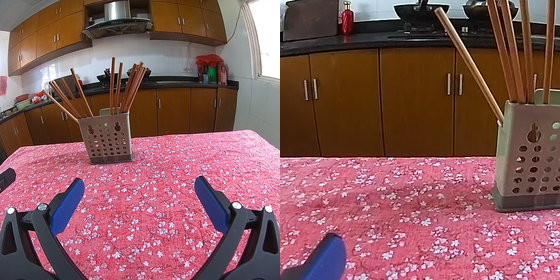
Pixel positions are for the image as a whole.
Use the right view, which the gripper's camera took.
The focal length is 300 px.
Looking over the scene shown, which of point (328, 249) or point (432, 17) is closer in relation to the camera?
point (328, 249)

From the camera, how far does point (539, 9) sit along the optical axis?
1.835 metres

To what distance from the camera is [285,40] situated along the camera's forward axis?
193.2 centimetres

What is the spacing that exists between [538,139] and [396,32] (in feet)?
5.445

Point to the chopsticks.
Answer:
[527, 51]

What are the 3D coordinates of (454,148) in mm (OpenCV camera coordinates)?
(191, 49, 1642)

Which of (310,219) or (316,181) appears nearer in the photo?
(310,219)

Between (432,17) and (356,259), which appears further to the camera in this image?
(432,17)

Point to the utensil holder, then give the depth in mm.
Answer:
[548,158], 334 mm

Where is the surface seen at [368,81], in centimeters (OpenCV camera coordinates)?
(-26.8, -29.9, 151.8)

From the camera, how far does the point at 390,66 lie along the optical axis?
1.483m

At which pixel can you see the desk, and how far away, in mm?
(424, 274), 272 mm

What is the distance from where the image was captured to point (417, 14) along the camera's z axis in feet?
5.046

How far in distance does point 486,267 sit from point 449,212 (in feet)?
0.343

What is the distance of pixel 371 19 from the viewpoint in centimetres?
194.6

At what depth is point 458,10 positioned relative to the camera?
1.889m

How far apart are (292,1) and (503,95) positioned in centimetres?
162.1

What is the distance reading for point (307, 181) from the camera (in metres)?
0.443

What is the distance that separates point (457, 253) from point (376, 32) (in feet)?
6.155

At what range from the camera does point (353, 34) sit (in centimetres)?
185.7
